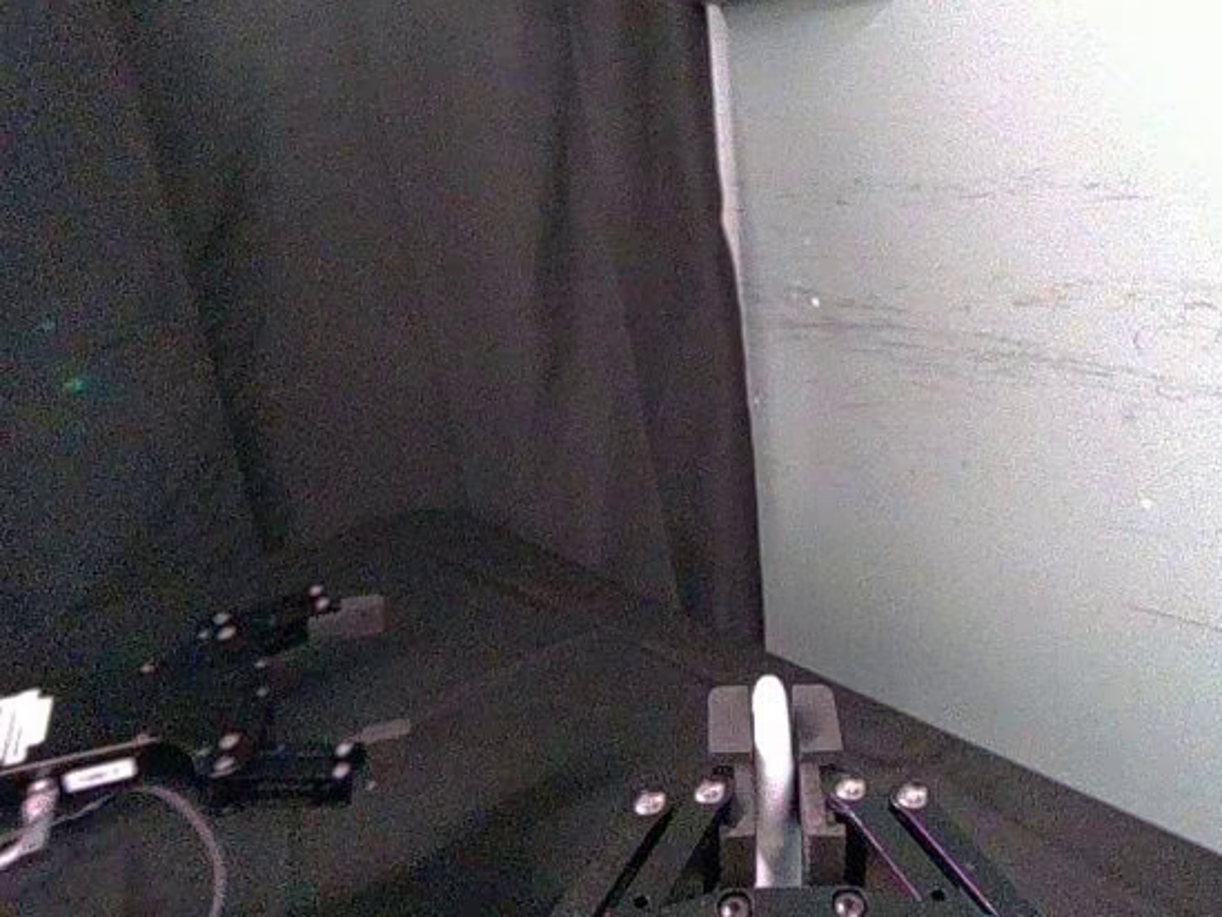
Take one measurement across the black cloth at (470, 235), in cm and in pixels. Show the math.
Real span ≈ 48.4 cm
Edges: (187, 269), (718, 207)
Apparent span = √((718 - 187)² + (269 - 207)²) = 535 px
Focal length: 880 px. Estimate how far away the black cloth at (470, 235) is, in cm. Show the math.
Distance = focal length × real span / apparent span = 880 × 48.4 / 535 = 79.6 cm
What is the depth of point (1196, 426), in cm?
64.8
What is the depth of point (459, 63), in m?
0.801
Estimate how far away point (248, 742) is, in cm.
34.6
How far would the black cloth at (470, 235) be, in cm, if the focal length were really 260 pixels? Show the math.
Distance = focal length × real span / apparent span = 260 × 48.4 / 535 = 23.5 cm
